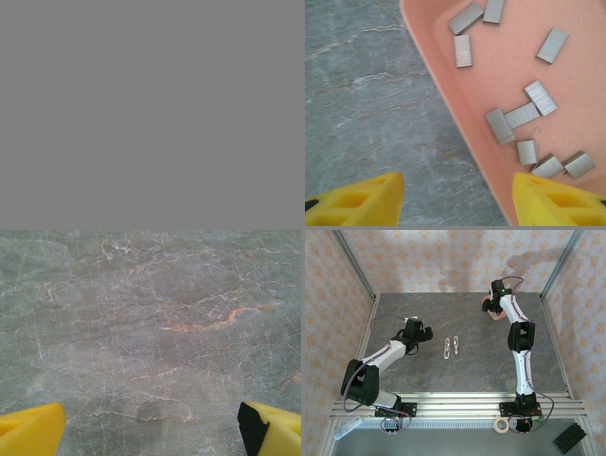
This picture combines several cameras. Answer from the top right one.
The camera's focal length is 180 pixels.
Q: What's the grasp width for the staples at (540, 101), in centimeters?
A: The staples at (540, 101): about 1.2 cm.
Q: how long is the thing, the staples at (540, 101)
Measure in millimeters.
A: Roughly 25 mm at its longest.
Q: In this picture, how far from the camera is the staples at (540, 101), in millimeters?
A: Approximately 135 mm.
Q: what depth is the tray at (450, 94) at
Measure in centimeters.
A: Somewhere near 11.8 cm.
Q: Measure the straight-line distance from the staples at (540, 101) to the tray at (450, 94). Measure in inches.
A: Just about 2.6 in.
